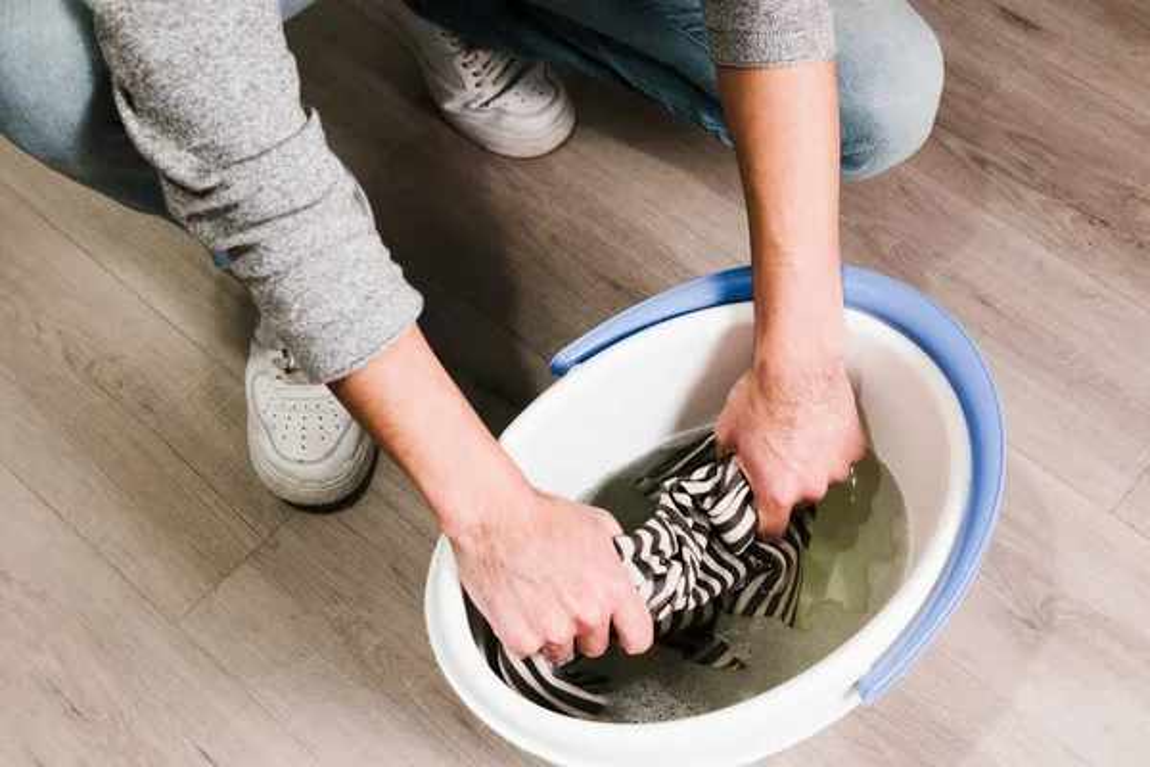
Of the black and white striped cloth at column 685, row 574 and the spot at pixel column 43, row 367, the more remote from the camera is the spot at pixel column 43, row 367.
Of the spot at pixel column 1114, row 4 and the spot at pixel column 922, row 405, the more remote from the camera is the spot at pixel column 1114, row 4.
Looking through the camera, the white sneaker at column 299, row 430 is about 4.6ft away.
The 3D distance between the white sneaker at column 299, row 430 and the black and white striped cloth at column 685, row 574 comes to 1.2ft.
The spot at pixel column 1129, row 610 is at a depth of 4.4ft.
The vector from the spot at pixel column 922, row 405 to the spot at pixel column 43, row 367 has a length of 2.4ft.
